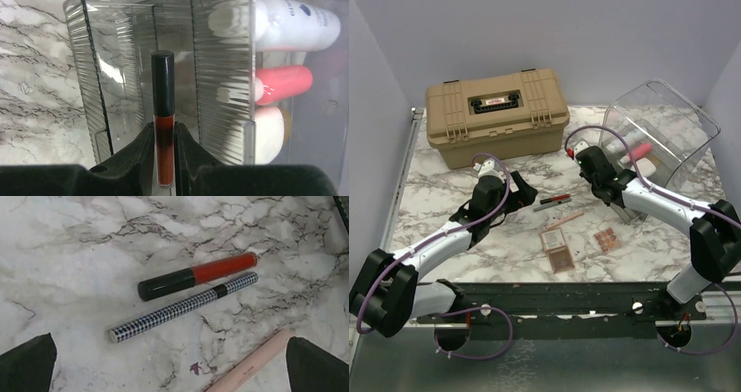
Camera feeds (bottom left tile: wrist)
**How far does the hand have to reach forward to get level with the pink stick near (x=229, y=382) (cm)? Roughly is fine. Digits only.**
6

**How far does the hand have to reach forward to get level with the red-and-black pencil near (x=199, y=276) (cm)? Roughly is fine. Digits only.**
10

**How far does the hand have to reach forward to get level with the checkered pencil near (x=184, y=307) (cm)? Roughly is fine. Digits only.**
9

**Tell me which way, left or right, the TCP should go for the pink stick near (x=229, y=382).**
right

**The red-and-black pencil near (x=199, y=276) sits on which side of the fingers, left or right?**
right

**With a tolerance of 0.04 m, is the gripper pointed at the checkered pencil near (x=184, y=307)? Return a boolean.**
false

